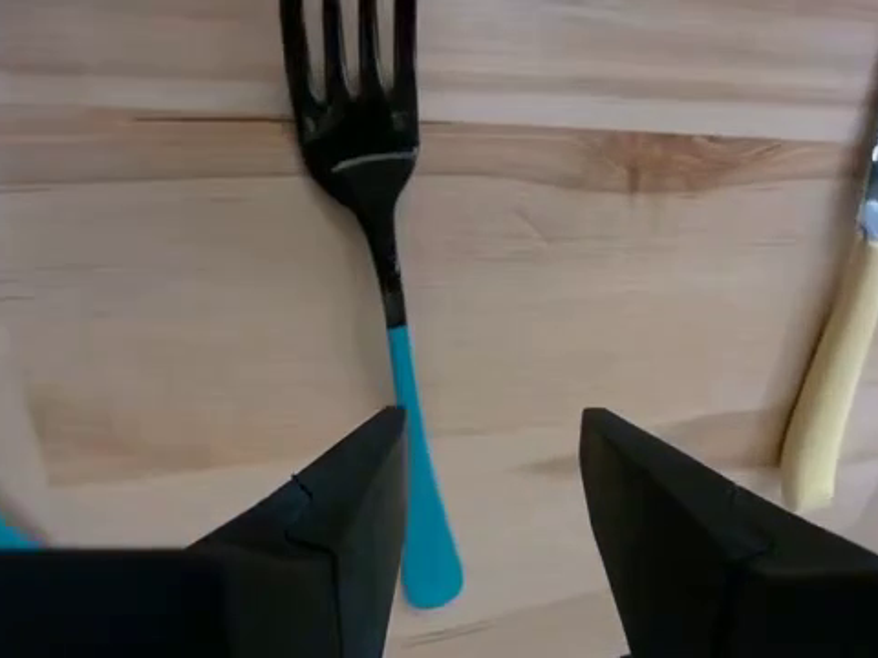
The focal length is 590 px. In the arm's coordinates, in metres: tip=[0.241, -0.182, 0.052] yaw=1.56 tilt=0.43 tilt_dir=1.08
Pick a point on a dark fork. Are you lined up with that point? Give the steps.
Dark fork: pixel (377, 238)
Spot straight below the gripper: (410, 307)
Offset right in the image ≈ -0.008 m
Offset up in the image ≈ 0.021 m
Image right, in the arm's axes = (cos(yaw), sin(yaw)) = (cos(1.56), sin(1.56)) = (0.011, 1.000)
Image up, in the arm's axes = (-sin(yaw), cos(yaw)) = (-1.000, 0.011)
Move = offset right · image right + offset up · image up = -0.008 · (0.011, 1.000) + 0.021 · (-1.000, 0.011) = (-0.021, -0.008) m
Goal = tip + move = (0.241, -0.182) + (-0.021, -0.008) = (0.220, -0.190) m
Length of the move = √((-0.021)² + (-0.008)²) = 0.022 m
Lined up (within 0.02 m)? 0.022 ≥ 0.02, so no
